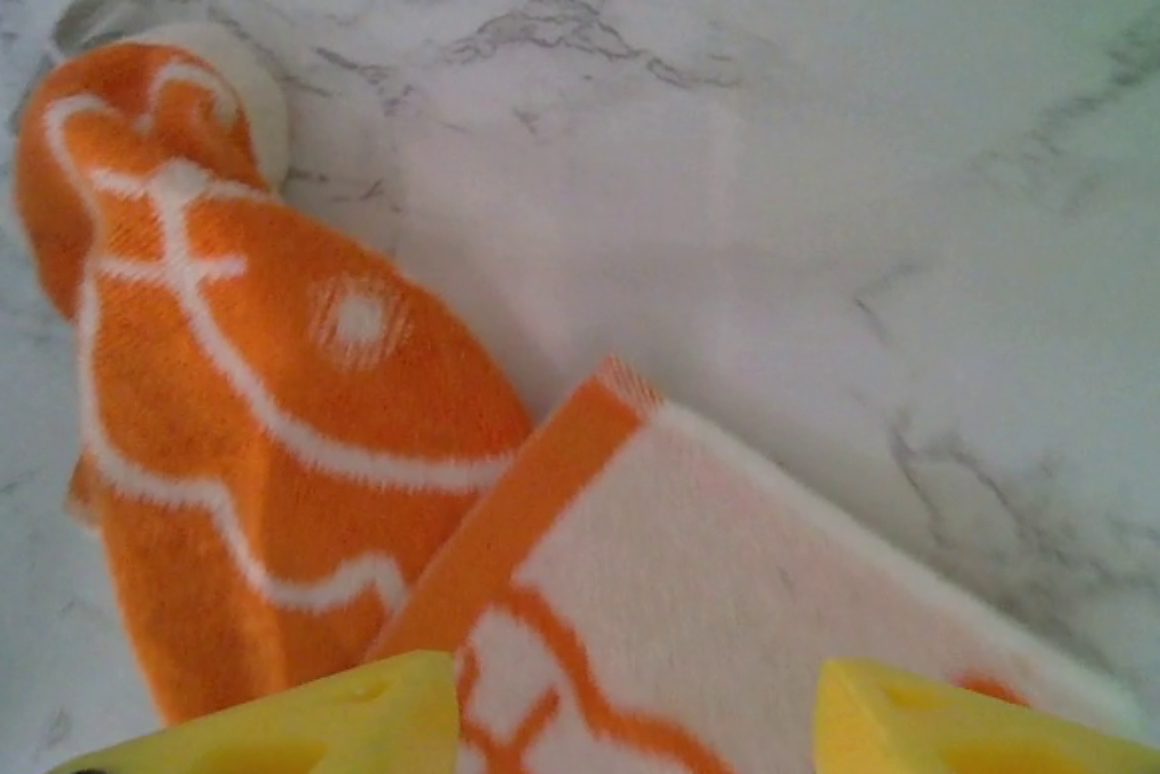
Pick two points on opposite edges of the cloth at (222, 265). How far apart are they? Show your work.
True span ≈ 13.4 cm
Opposite edges: (131, 41), (375, 639)
Span in pixels = √((375 − 131)² + (639 − 41)²) = 646 px
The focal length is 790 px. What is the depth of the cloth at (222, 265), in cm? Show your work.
Distance from the camera = focal length × true span / span in pixels = 790 × 13.4 / 646 = 16.4 cm
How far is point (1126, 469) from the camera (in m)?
0.146
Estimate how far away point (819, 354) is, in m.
0.160
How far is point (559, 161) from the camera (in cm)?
17.3
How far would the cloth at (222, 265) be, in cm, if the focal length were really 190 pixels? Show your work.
Distance from the camera = focal length × true span / span in pixels = 190 × 13.4 / 646 = 3.9 cm
